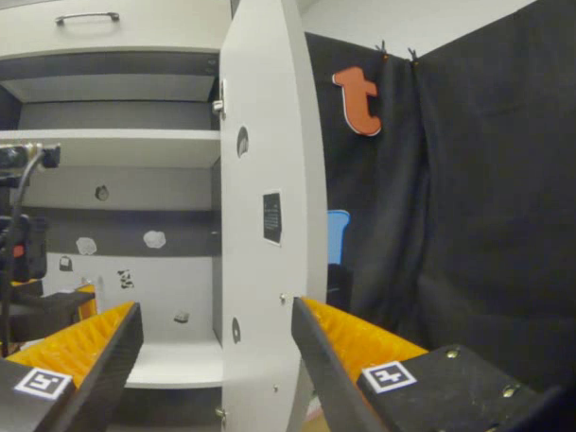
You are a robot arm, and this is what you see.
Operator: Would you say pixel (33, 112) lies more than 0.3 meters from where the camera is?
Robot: yes
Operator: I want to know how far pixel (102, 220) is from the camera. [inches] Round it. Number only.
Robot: 25
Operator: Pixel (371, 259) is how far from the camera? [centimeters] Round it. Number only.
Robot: 99
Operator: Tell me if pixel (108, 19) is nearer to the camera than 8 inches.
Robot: no
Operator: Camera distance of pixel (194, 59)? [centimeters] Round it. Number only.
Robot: 43
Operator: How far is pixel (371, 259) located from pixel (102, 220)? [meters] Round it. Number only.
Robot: 0.81
